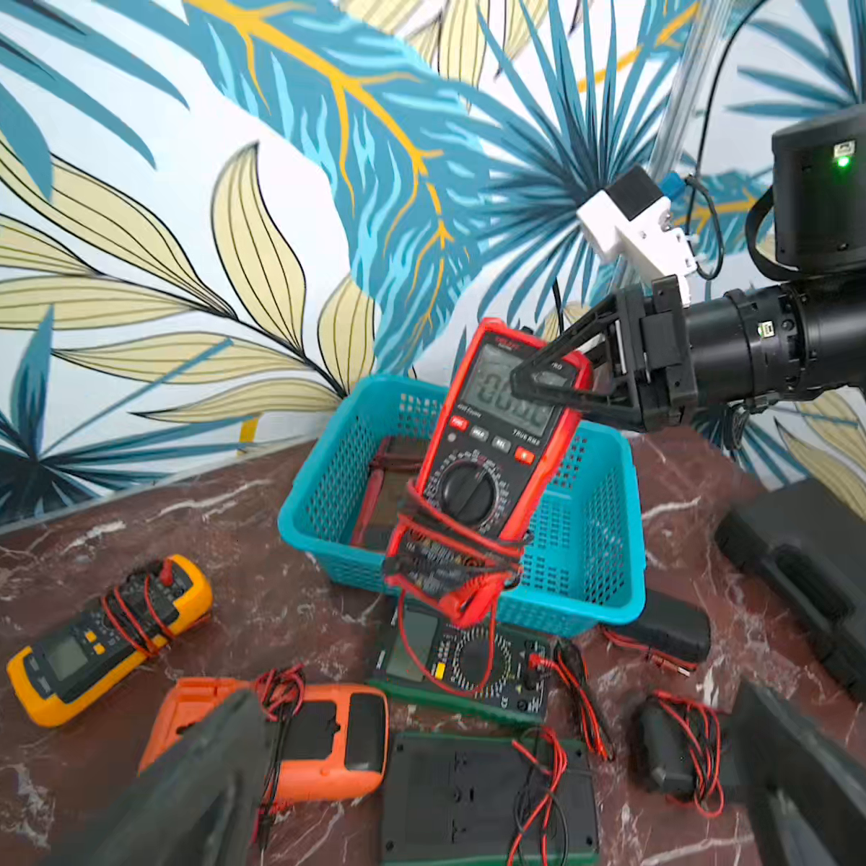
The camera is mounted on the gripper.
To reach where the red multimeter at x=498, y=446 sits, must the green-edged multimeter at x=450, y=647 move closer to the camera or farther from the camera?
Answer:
closer
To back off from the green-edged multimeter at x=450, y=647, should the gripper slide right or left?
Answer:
right
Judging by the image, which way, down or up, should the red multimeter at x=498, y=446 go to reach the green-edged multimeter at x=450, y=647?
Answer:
down
